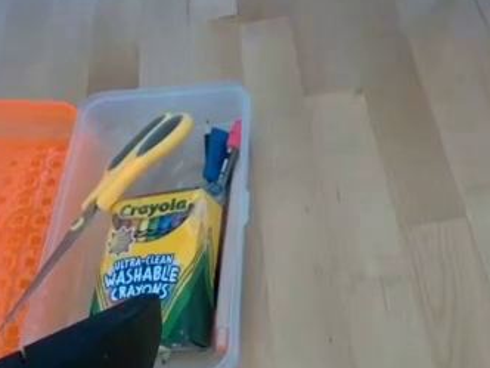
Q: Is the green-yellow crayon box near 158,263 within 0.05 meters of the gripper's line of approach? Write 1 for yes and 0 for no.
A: 0
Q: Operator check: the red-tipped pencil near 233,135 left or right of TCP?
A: left
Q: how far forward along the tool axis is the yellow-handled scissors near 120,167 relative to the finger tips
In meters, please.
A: 0.243
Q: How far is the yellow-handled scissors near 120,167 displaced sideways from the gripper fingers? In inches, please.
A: left by 5.3
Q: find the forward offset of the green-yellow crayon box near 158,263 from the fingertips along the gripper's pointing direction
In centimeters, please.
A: 17.1
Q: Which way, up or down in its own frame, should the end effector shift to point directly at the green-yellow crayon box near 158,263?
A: down
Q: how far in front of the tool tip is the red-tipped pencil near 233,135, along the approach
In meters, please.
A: 0.262
